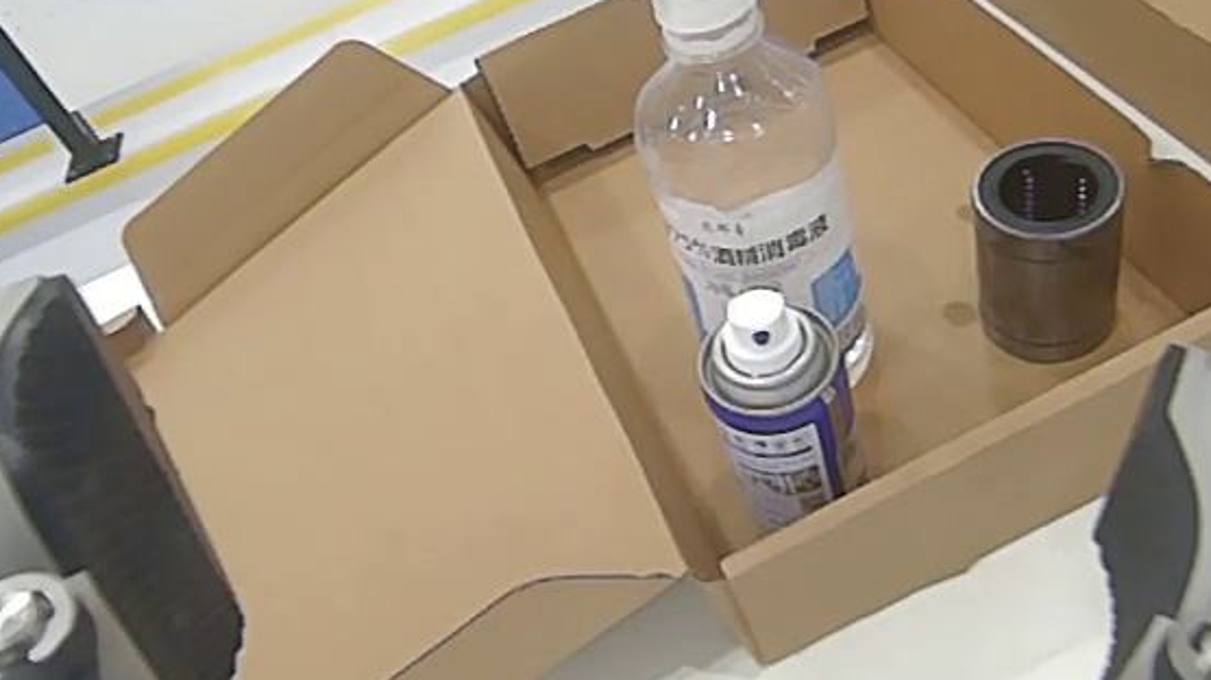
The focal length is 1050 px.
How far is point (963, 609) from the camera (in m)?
0.344
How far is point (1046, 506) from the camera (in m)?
0.346
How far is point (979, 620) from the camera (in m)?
0.340
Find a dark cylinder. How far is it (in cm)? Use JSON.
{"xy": [1048, 203], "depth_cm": 37.7}
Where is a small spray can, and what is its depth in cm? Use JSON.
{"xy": [778, 389], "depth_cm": 30.3}
